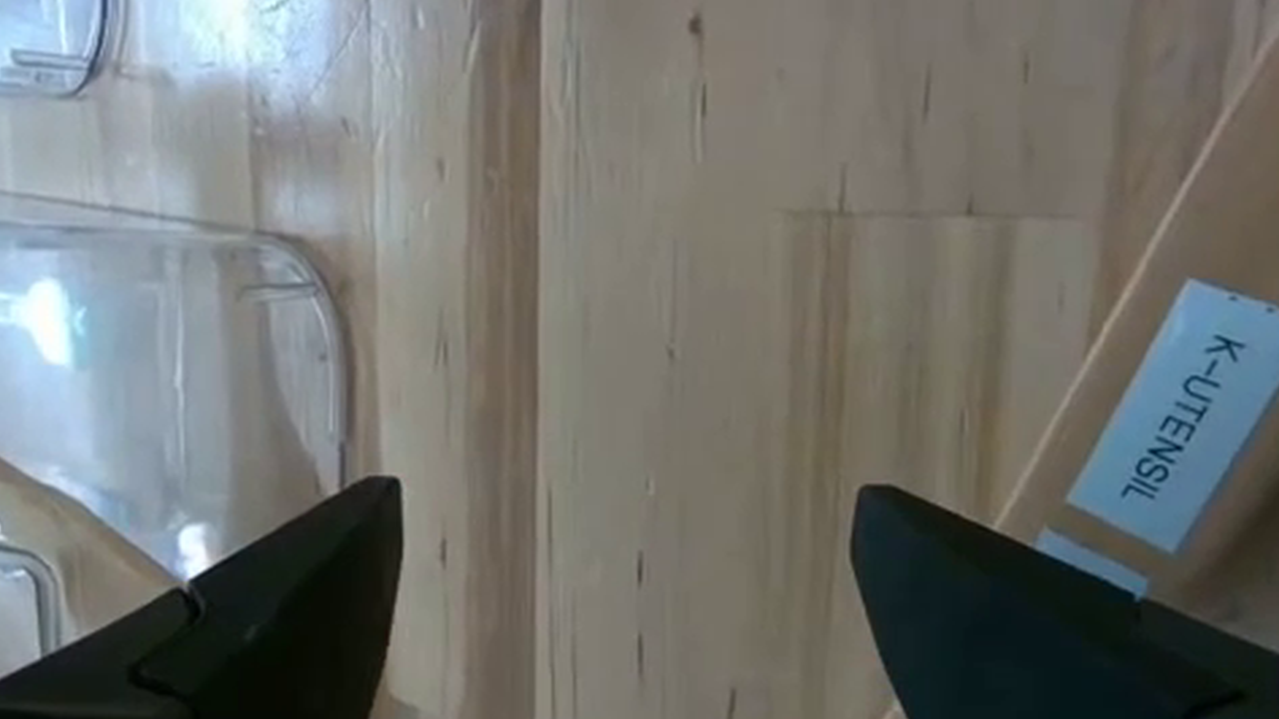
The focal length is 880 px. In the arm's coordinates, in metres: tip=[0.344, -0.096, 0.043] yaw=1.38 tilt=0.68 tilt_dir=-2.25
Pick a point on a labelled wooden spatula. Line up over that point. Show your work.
Labelled wooden spatula: at (1191, 431)
Spot straight below the gripper: (751, 491)
Gap right in the image ≈ 0.057 m
Gap up in the image ≈ 0.014 m
Image right, in the arm's axes = (cos(yaw), sin(yaw)) = (cos(1.38), sin(1.38)) = (0.190, 0.982)
Image up, in the arm's axes = (-sin(yaw), cos(yaw)) = (-0.982, 0.190)
Move = gap right * image right + gap up * image up = 0.057 * (0.190, 0.982) + 0.014 * (-0.982, 0.190) = (-0.003, 0.059) m
Target = tip + move = (0.344, -0.096) + (-0.003, 0.059) = (0.341, -0.037) m
Distance to move = sqrt((-0.003)^2 + 0.059^2) = 0.059 m
Lined up to begin with (within 0.02 m)? 0.059 >= 0.02, so no
